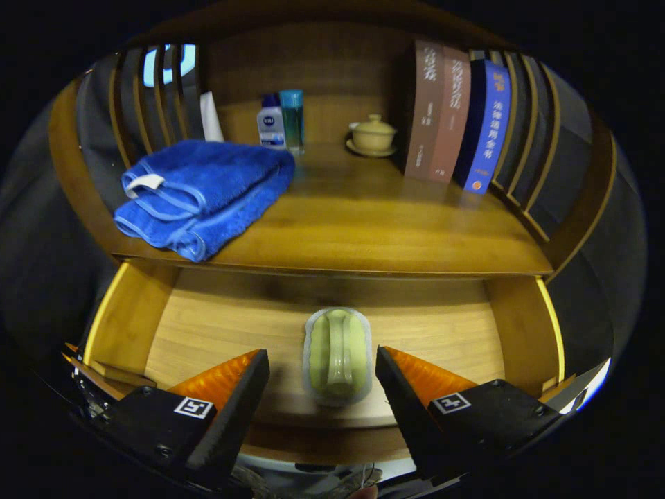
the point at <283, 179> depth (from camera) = 25.7 centimeters
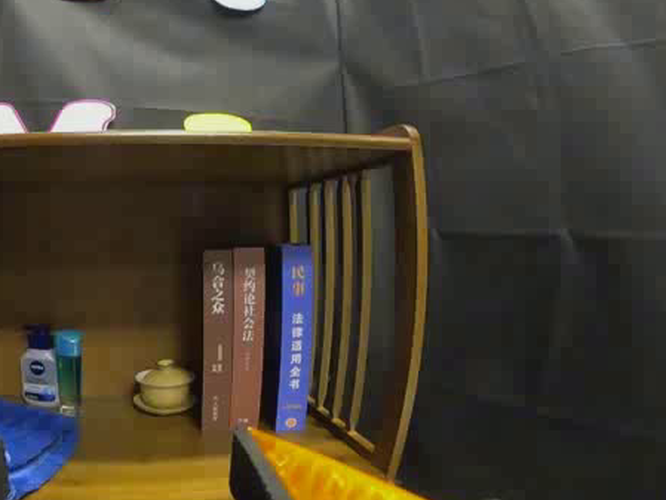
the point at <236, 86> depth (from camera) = 114.1 centimeters
